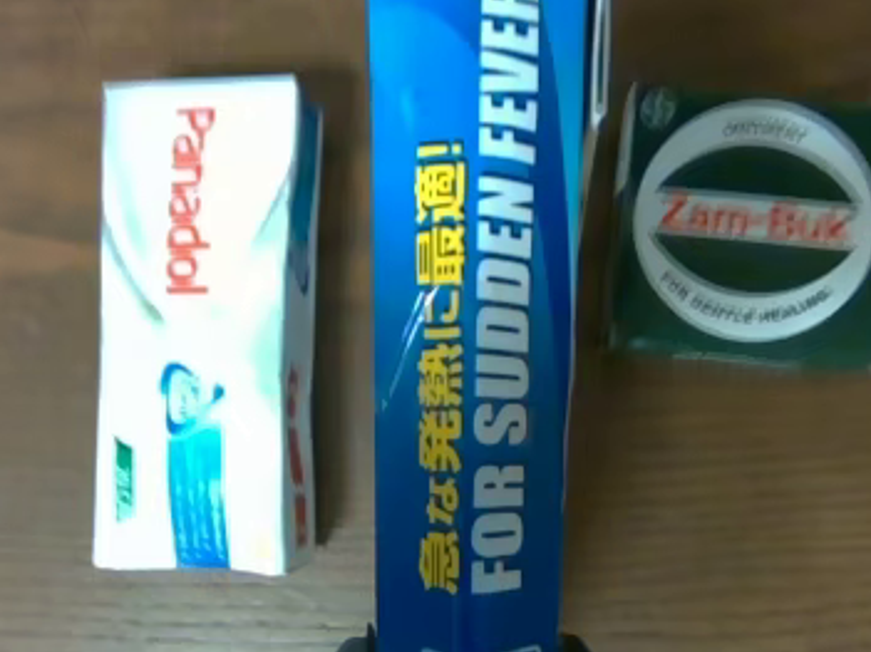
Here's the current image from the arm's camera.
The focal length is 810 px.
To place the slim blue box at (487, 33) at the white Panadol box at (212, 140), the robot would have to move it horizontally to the left in the image.
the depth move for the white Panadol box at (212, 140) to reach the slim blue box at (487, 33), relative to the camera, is closer
